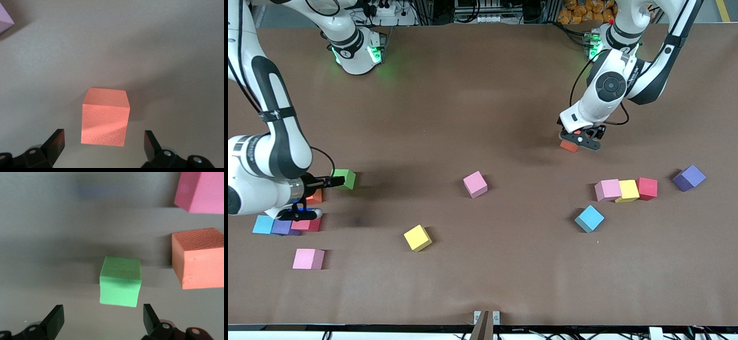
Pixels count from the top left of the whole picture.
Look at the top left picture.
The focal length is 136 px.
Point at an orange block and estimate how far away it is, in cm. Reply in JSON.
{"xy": [105, 117], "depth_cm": 17.2}
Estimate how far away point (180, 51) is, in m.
0.209
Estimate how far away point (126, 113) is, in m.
0.171
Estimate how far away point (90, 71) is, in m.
0.216
